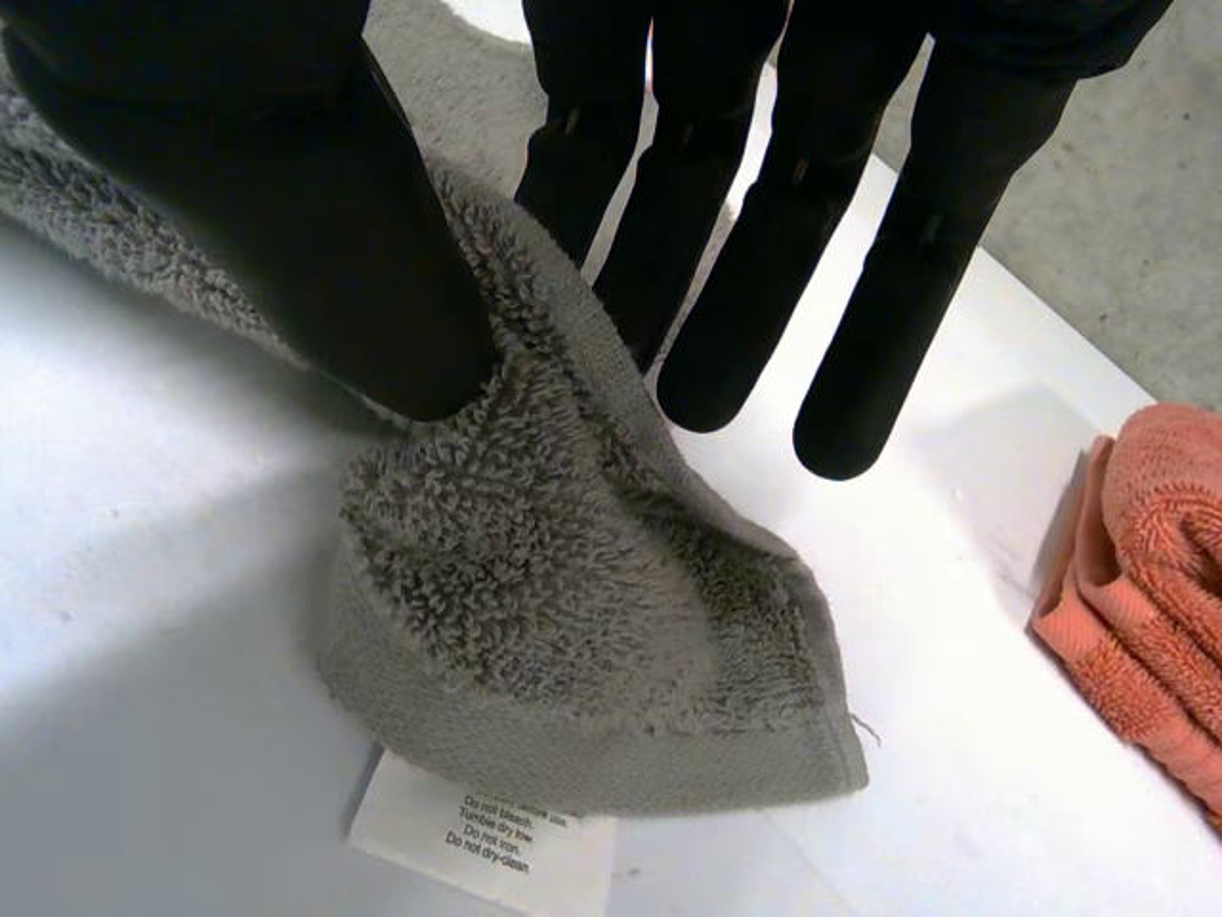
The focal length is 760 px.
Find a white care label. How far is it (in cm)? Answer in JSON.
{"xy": [482, 828], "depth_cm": 13.3}
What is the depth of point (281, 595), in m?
0.141
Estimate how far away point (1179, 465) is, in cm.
26.0
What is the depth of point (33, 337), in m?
0.147
